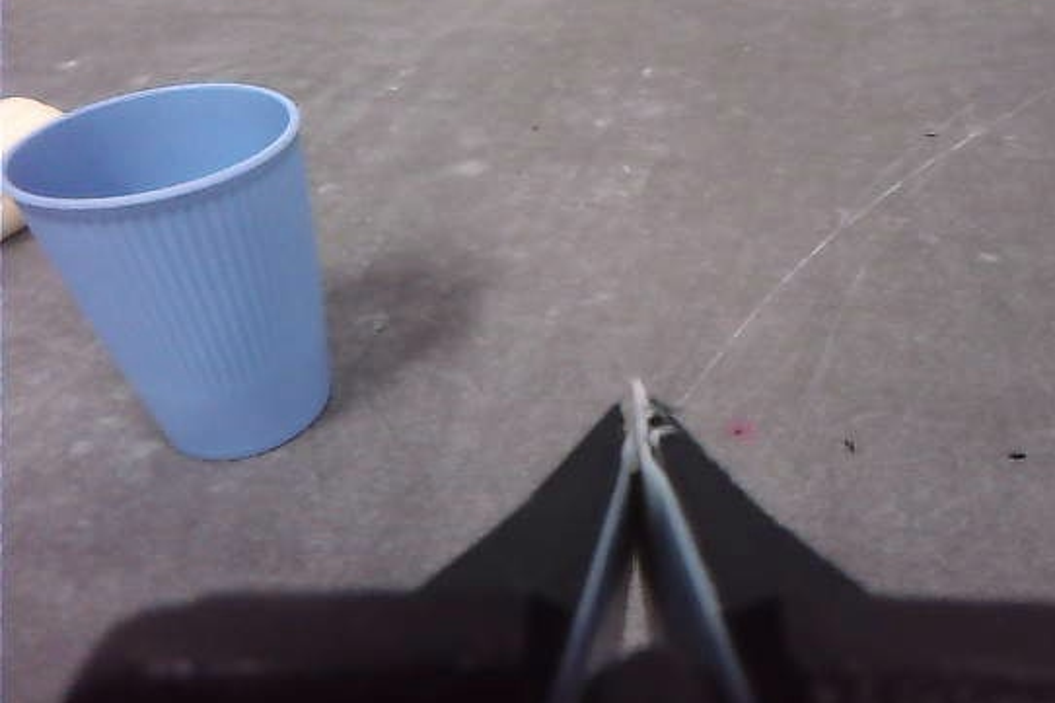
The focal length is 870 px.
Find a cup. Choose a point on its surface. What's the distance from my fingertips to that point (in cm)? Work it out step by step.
Where the fingertips would meet: pixel (637, 425), depth ≈ 13.4 cm
Cup: pixel (162, 199), depth ≈ 23.0 cm
Forward = object depth - fingertip depth = 23.0 - 13.4 = 9.6 cm
Right of the fingertips ≈ -12.4 cm
Down from the fingertips ≈ -4.1 cm
Distance = √(forward² + right² + down²) = √(9.6² + (-12.4)² + (-4.1)²) = 16.2 cm
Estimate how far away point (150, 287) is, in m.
0.24
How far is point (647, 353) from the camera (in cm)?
33.1
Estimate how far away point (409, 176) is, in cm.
45.8
